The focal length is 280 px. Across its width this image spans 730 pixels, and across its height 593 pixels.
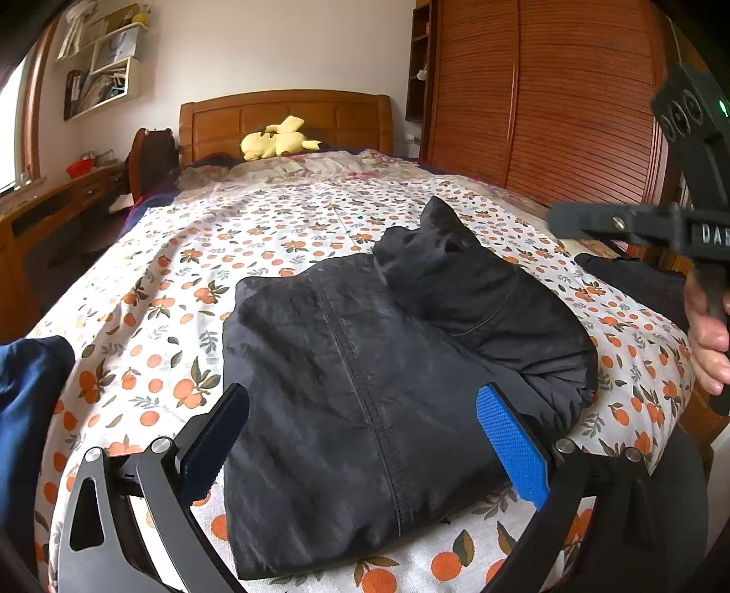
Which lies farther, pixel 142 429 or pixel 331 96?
pixel 331 96

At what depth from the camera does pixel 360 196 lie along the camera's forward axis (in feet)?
2.81

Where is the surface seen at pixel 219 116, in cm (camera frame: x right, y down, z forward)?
(-93.4, -122.6, 132.3)

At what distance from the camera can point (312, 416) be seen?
0.17 m

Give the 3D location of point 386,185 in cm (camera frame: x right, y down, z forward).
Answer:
(8.6, -46.7, 101.6)

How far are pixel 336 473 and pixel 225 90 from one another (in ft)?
6.97

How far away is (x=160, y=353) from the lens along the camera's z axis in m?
0.26

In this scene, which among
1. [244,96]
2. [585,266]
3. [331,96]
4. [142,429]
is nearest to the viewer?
[142,429]

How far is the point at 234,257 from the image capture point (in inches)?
18.57

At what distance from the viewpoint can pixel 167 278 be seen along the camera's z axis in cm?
38.4

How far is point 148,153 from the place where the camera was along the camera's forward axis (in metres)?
0.81

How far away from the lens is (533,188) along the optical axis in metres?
0.95

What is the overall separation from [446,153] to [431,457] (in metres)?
1.71

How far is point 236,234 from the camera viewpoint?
0.55 meters

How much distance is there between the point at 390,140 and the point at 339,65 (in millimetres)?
713

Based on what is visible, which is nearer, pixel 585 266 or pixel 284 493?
pixel 284 493

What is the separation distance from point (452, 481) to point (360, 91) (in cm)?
223.2

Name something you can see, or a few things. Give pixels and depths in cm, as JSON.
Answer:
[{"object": "jacket", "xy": [365, 388], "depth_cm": 19.9}]
